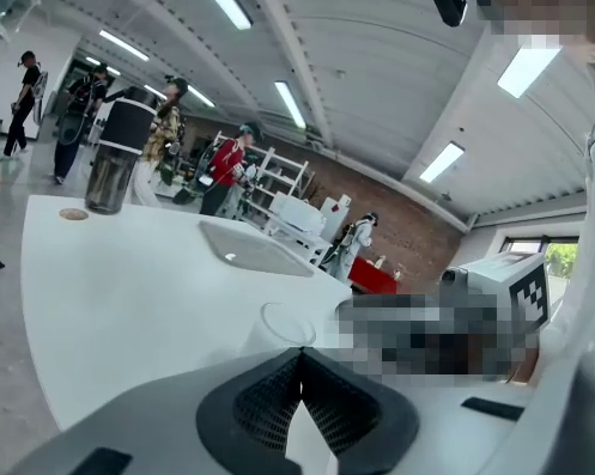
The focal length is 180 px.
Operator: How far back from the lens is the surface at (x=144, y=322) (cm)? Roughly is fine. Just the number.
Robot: 15
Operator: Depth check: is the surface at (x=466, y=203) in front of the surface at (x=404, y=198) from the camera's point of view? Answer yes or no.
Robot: Yes.
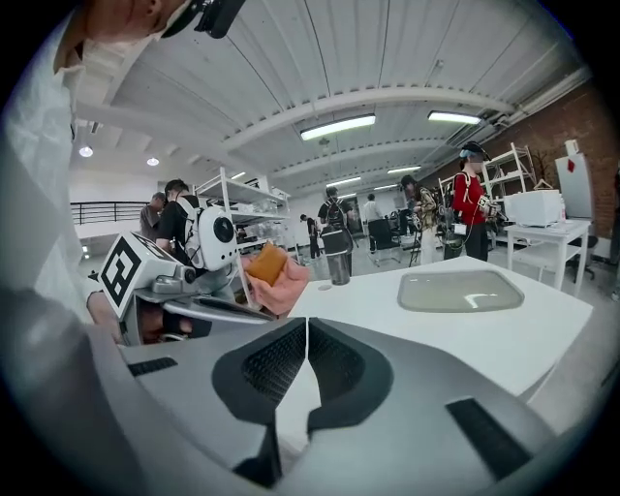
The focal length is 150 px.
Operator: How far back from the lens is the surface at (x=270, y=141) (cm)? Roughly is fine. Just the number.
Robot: 256
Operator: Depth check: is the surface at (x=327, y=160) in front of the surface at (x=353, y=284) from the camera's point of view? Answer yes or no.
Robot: No.
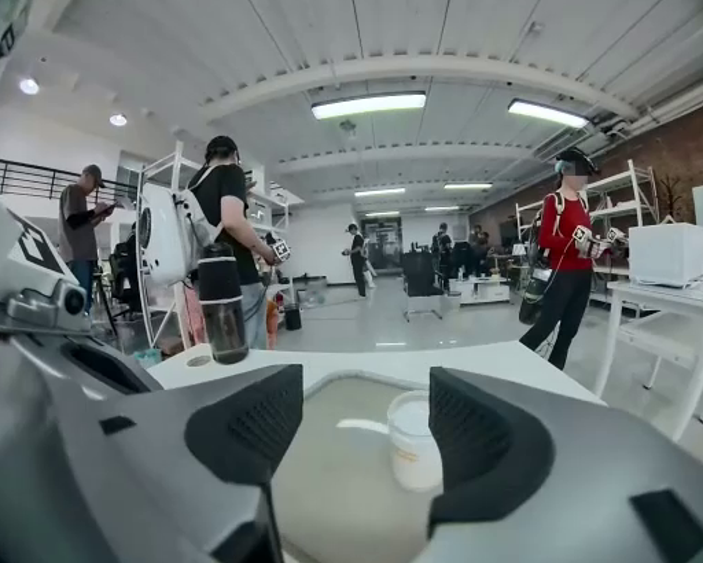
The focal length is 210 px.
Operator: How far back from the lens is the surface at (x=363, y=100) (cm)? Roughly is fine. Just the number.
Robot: 167
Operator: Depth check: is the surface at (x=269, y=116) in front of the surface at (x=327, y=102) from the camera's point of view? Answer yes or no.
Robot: No.
